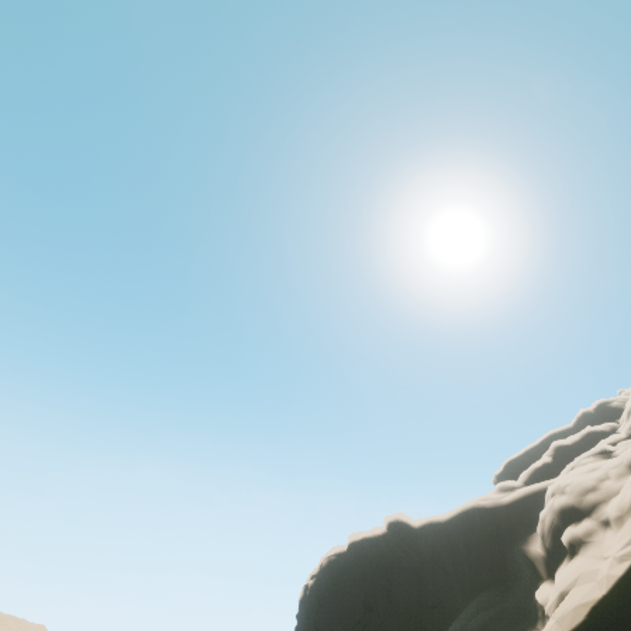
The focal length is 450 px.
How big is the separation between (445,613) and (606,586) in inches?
763

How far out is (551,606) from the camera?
18621 mm

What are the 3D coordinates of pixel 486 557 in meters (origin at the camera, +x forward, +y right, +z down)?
(30.28, 12.24, 17.16)

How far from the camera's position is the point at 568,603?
58.1 feet

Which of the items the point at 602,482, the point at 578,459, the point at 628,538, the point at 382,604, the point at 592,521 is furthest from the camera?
the point at 382,604

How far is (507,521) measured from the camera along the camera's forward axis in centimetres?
3086

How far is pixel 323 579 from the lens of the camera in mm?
39051

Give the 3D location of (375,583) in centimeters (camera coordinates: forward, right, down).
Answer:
(3529, 506, 2191)

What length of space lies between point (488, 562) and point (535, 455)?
2233cm

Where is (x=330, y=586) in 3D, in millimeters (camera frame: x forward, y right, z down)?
(37856, 1506, 23597)

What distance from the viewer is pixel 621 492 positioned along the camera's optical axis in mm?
22635

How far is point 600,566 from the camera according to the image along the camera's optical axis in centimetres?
1871

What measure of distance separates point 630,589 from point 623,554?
1723mm

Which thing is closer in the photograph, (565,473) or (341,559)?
(565,473)

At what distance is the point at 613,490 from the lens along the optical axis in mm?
23814

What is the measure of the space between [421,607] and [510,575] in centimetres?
847

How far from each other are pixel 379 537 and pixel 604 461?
62.1ft

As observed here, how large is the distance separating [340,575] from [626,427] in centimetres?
2668

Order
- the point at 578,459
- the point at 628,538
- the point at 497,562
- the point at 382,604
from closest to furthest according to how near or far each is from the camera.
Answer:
the point at 628,538
the point at 497,562
the point at 578,459
the point at 382,604

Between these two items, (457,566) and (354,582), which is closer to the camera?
(457,566)

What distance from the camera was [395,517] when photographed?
119ft

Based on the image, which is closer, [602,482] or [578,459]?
[602,482]

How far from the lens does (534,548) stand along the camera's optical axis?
25915 millimetres
